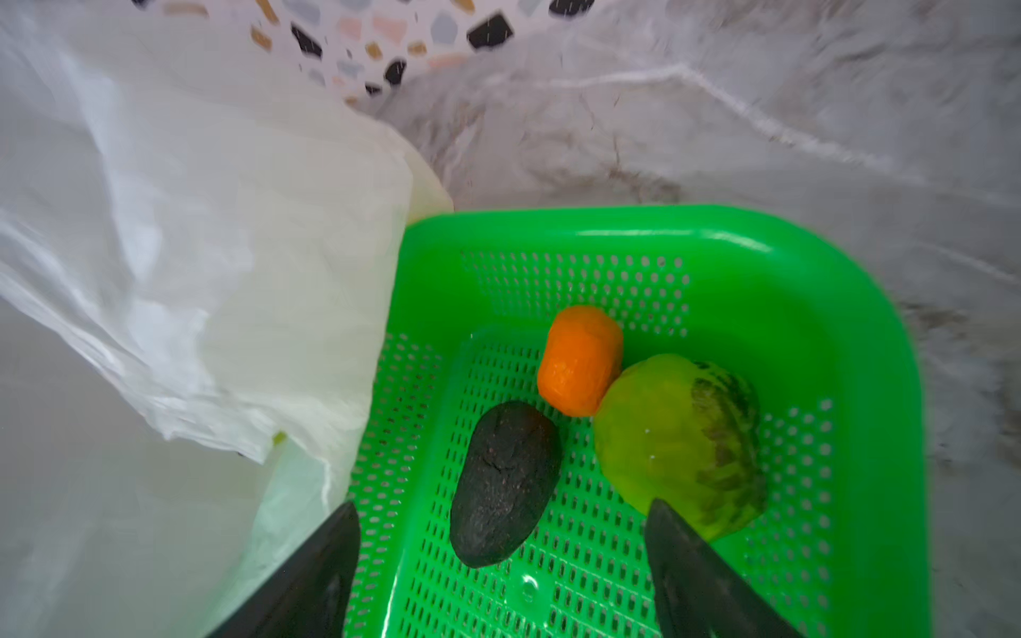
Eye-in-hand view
(1) From this photo, how wide is the dark avocado (millimetres)? Leave out the unit.
Solution: 53
(2) Tell me the distance between the orange at pixel x=579, y=360 and the light green round fruit at pixel x=680, y=435. Measure in millimetres. Leave out the unit.
Solution: 65
(3) Please tell me the depth of the dark avocado as seen from the camera. Measure in millimetres. Leave out the unit.
Solution: 195
